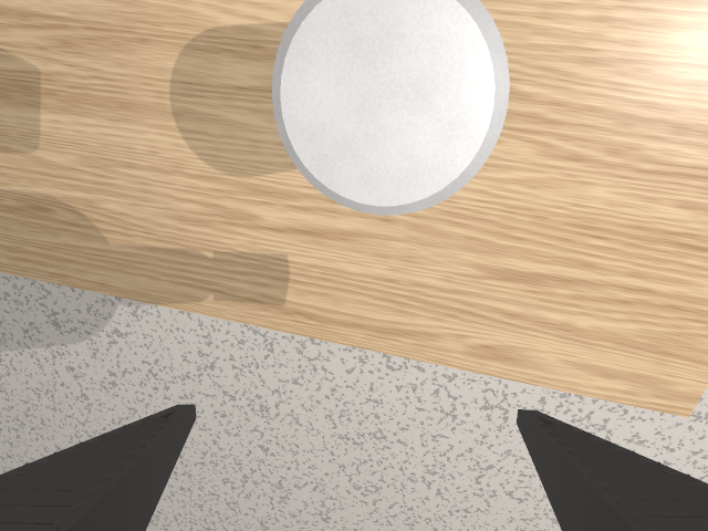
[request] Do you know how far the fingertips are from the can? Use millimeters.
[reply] 85 millimeters
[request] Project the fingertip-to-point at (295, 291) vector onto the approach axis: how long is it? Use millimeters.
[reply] 175 millimeters
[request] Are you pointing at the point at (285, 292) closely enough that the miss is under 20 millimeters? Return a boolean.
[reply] False
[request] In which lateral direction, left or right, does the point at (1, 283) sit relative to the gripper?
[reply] Left
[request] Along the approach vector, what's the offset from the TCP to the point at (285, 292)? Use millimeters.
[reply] 176 millimeters
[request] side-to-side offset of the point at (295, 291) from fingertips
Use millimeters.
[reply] 41 millimeters to the left
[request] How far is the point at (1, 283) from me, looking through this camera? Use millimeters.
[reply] 343 millimeters
